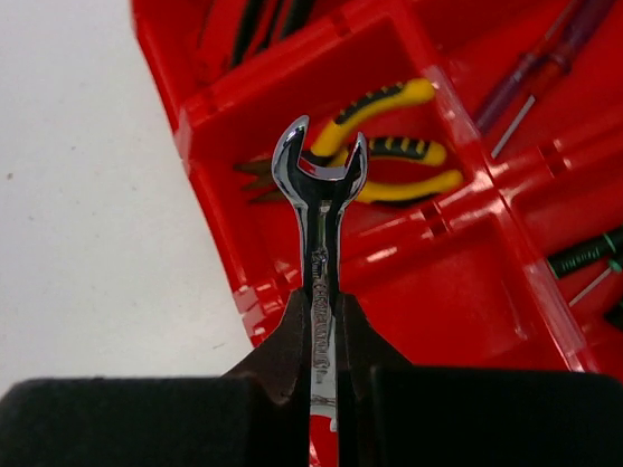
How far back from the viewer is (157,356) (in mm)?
347

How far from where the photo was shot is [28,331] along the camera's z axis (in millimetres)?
385

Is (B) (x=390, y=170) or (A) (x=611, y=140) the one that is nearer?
(A) (x=611, y=140)

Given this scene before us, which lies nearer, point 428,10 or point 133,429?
point 133,429

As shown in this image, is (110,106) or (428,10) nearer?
(428,10)

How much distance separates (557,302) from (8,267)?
0.434 meters

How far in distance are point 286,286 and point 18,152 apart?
0.323 meters

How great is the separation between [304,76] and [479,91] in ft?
0.398

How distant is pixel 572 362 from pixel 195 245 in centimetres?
26.4

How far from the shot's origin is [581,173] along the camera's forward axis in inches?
8.36

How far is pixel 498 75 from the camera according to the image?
0.291m

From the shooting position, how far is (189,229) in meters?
0.350

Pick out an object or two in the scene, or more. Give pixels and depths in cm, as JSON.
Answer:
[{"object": "silver wrench", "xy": [322, 225], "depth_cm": 13.0}]

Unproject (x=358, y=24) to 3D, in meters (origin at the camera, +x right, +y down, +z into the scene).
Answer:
(0.026, -0.115, 0.241)

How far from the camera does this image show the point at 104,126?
1.263 feet

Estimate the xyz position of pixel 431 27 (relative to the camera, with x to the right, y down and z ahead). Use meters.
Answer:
(0.074, -0.128, 0.269)

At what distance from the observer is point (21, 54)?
0.421 metres

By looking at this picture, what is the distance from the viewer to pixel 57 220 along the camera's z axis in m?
0.388
